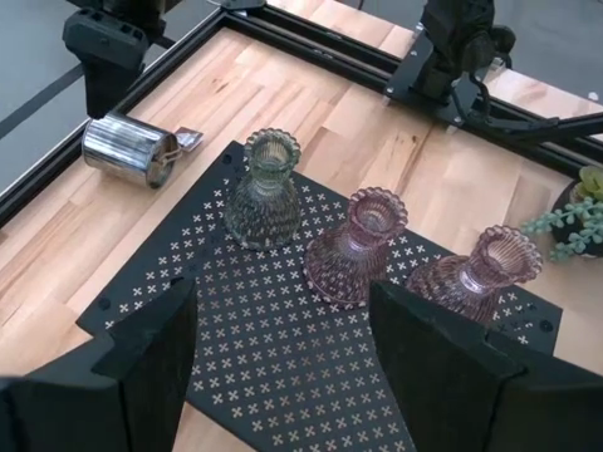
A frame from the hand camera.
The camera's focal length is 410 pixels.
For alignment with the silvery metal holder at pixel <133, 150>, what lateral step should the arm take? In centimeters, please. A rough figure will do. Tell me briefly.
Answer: Maybe 15 centimetres to the left.
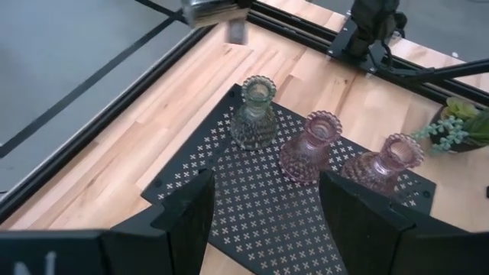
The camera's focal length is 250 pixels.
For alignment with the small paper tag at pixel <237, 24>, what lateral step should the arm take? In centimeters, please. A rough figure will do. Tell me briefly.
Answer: Maybe 3 centimetres to the left.
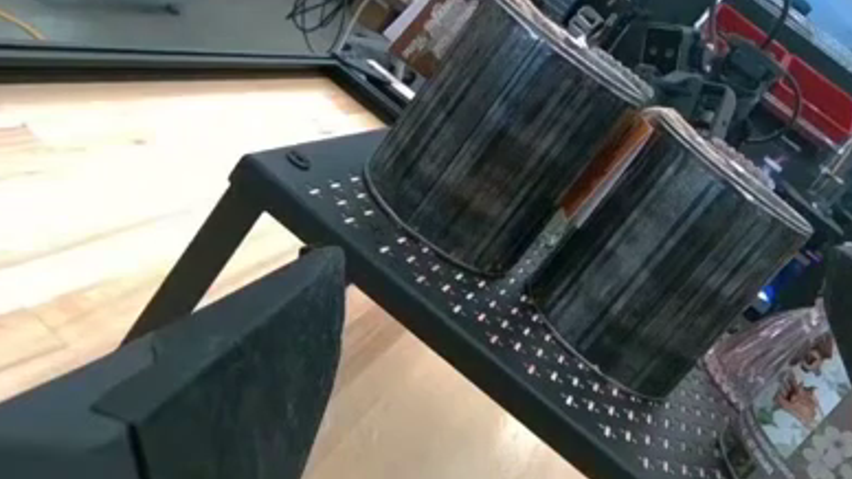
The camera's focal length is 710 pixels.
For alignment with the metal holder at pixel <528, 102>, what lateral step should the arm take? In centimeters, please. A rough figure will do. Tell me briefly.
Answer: Maybe 1 centimetre to the left.
